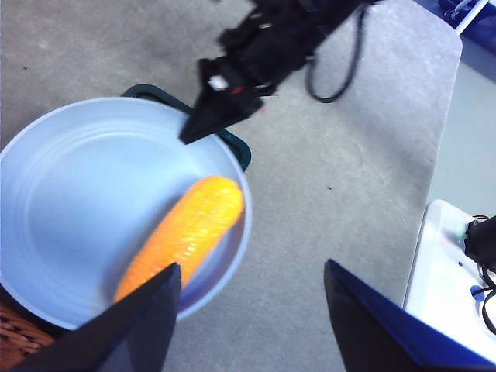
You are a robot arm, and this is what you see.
To bring the tool in line with the corn, nudge it left.
The axial distance from the jaws to the corn is 152 mm.
Centering the tool tip on the plate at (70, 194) calls for a sideways translation of 165 mm left.
In the pointing direction, the distance still to close between the jaws and the plate is 189 mm.
